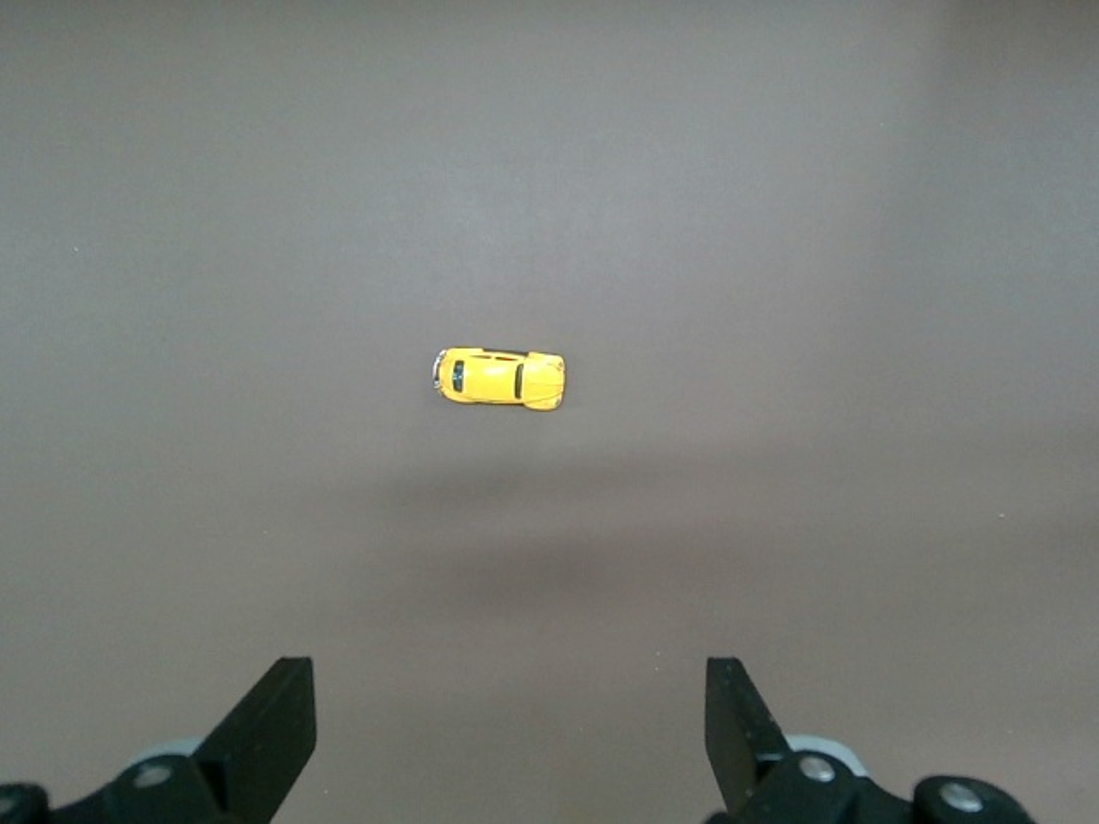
### From the camera, how far is the yellow beetle car (inches)?
roughly 21.7 inches

### Find the true width of the yellow beetle car. Use inches.
roughly 1.8 inches

### Report the longest visible dimension of the yellow beetle car. Use inches.
roughly 4.3 inches

